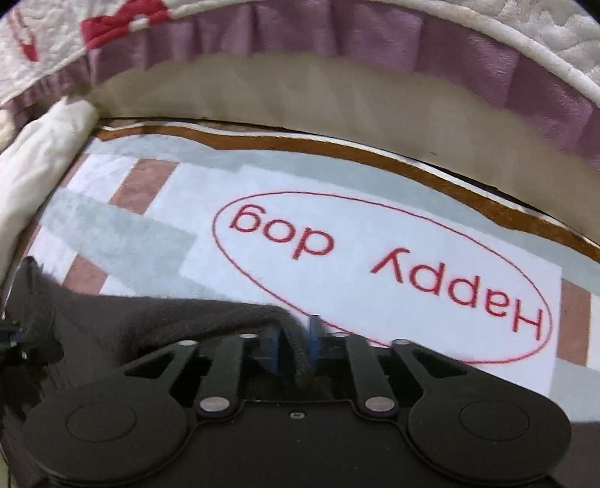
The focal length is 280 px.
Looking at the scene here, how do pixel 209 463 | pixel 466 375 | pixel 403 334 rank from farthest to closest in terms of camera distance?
pixel 403 334 > pixel 466 375 > pixel 209 463

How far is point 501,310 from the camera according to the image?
0.19m

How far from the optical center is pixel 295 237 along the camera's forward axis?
0.731ft

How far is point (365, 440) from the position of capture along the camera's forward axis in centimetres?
4.7

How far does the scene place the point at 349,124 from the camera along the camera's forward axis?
25.0 centimetres

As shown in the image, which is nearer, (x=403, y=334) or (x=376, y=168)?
(x=403, y=334)

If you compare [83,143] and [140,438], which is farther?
[83,143]

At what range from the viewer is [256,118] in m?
0.28

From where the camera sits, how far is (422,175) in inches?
9.56

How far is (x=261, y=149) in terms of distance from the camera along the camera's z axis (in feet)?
0.88

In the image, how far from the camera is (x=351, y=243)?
21.8 cm

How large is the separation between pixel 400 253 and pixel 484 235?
93 millimetres

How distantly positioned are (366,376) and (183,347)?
5.9 centimetres

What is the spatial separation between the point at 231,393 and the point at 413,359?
0.05m

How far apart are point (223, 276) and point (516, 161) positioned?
251 millimetres

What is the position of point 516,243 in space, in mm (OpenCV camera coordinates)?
(212, -16, 209)

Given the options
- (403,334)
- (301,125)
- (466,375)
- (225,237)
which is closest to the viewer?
(466,375)

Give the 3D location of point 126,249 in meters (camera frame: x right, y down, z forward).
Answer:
(-0.158, -0.009, 0.226)

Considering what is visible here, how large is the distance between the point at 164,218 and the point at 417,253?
0.22m

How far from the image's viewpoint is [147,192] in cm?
25.3

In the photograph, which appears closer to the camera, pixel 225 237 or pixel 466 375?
pixel 466 375

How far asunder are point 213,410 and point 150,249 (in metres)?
0.21

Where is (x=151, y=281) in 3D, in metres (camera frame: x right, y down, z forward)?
(-0.121, 0.019, 0.211)
